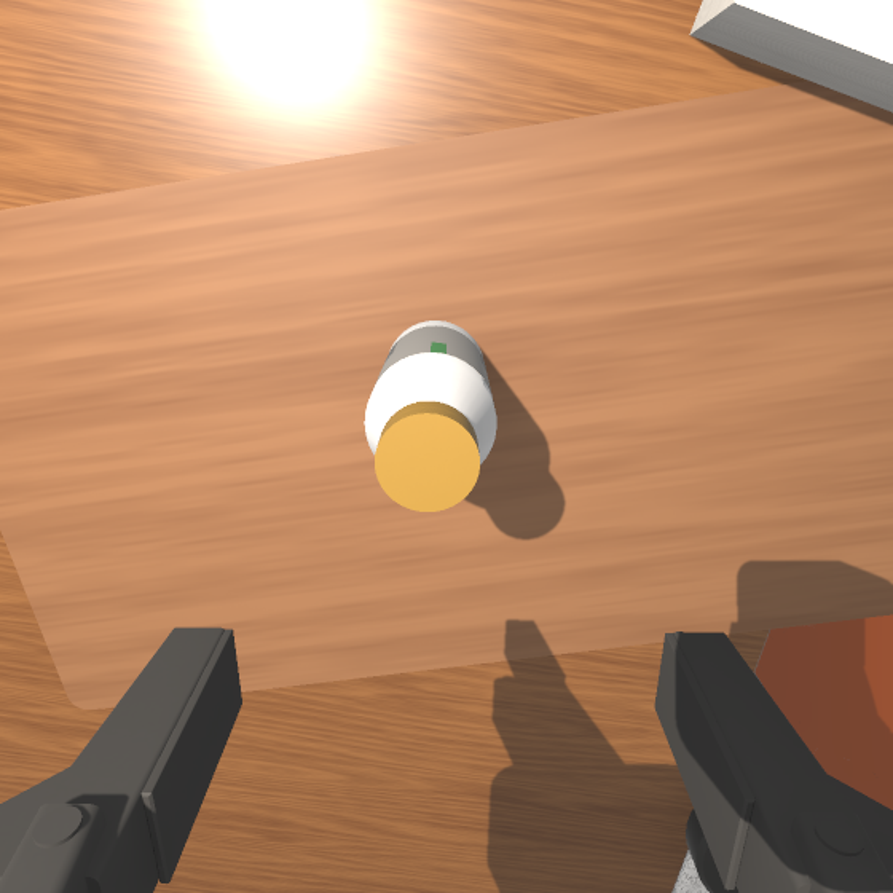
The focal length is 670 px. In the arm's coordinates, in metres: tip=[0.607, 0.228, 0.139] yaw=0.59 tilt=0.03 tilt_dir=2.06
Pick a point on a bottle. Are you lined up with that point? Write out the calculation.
Bottle: at (431, 416)
Going straight down, the gripper lands at: (448, 470)
Offset right in the image: about -0.005 m
Offset up in the image: about 0.016 m
Image right, in the arm's axes = (cos(yaw), sin(yaw)) = (cos(0.59), sin(0.59)) = (0.831, 0.556)
Image up, in the arm's axes = (-sin(yaw), cos(yaw)) = (-0.556, 0.831)
Move = offset right * image right + offset up * image up = -0.005 * (0.831, 0.556) + 0.016 * (-0.556, 0.831) = (-0.013, 0.011) m
New position = tip + move = (0.607, 0.228) + (-0.013, 0.011) = (0.594, 0.239) m
Length of the move = sqrt((-0.013)^2 + 0.011^2) = 0.017 m
Lined up (within 0.02 m)? 0.017 < 0.02, so yes
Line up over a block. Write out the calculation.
Block: at (810, 40)
Going straight down, the gripper lands at: (448, 470)
Offset right in the image: about 0.123 m
Offset up in the image: about 0.125 m
Image right, in the arm's axes = (cos(yaw), sin(yaw)) = (cos(0.59), sin(0.59)) = (0.831, 0.556)
Image up, in the arm's axes = (-sin(yaw), cos(yaw)) = (-0.556, 0.831)
Move = offset right * image right + offset up * image up = 0.123 * (0.831, 0.556) + 0.125 * (-0.556, 0.831) = (0.033, 0.172) m
New position = tip + move = (0.607, 0.228) + (0.033, 0.172) = (0.640, 0.400) m
Length of the move = sqrt(0.033^2 + 0.172^2) = 0.175 m
Lined up before moving (within 0.02 m)? 0.175 >= 0.02, so no
